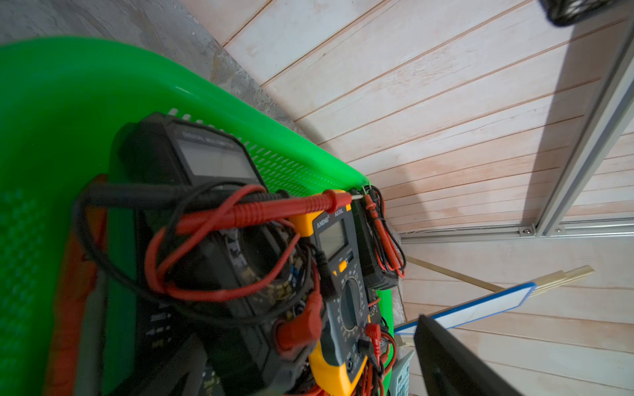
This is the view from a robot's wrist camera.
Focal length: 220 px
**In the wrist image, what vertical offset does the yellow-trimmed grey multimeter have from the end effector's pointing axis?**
down: 2.8in

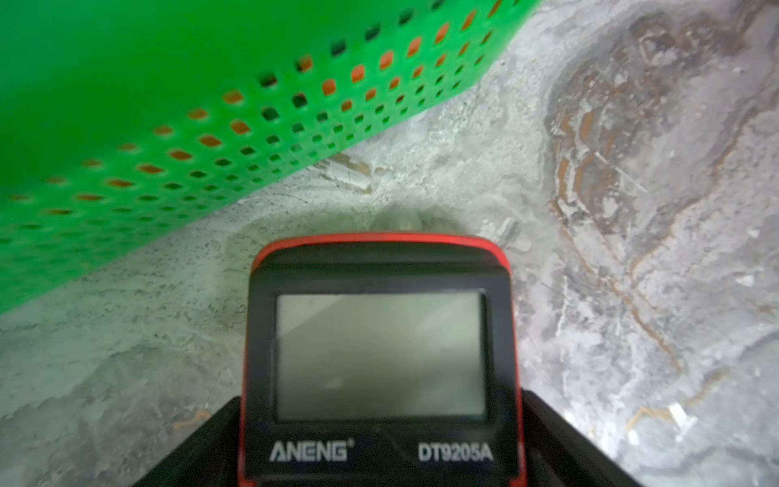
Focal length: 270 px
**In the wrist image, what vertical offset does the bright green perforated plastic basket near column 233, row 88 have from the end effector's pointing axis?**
up: 3.5in

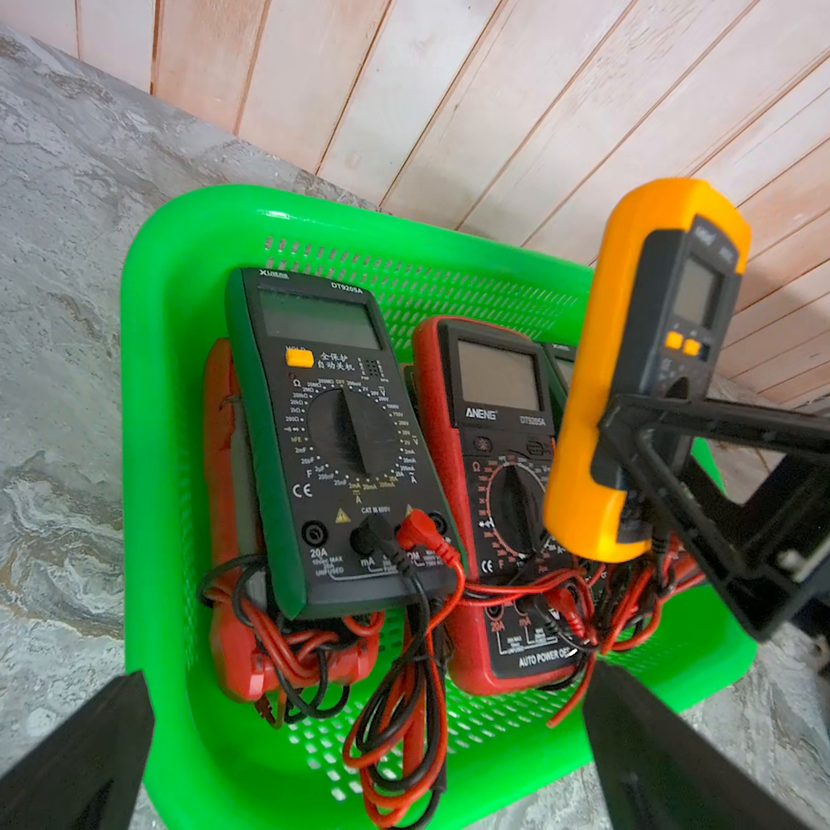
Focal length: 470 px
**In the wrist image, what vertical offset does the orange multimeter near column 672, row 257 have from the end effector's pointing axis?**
up: 2.5in

